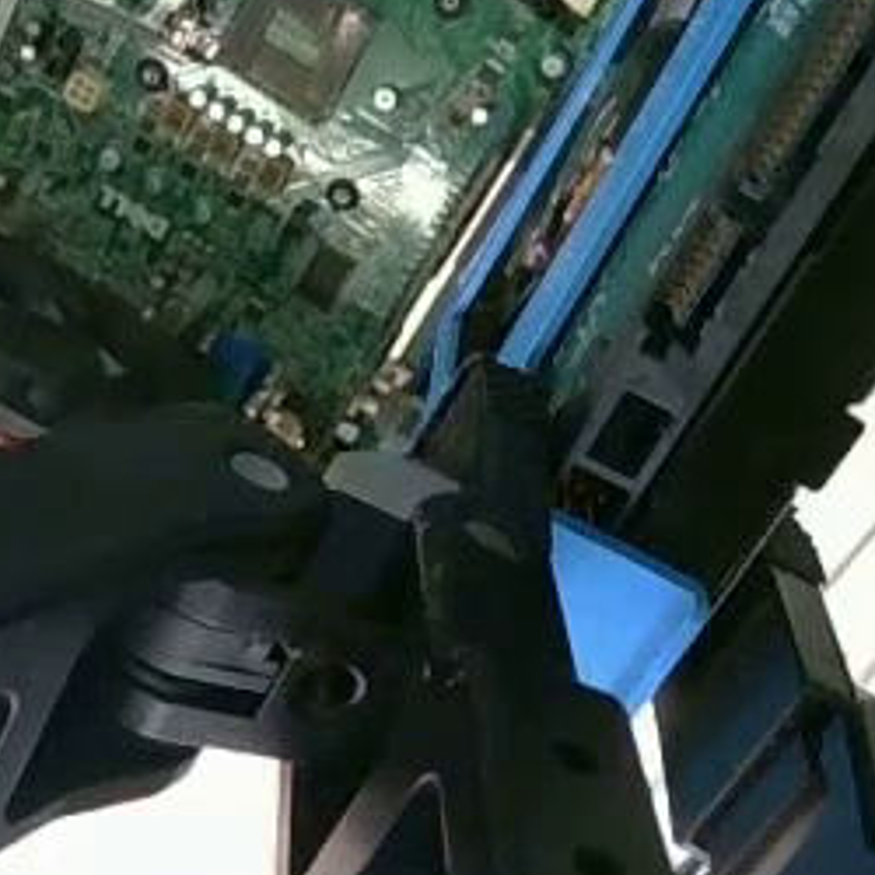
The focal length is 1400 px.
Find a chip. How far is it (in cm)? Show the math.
Pixel: (299, 33)
Opposite edges: (235, 7), (352, 70)
Apparent span = sqrt((352 - 235)^2 + (70 - 7)^2) = 133 px
Physical span: about 4.3 cm
Distance = focal length * physical span / apparent span = 1400 * 4.3 / 133 = 45.3 cm
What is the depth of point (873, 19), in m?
0.117
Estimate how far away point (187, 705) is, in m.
0.111
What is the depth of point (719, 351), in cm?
12.9
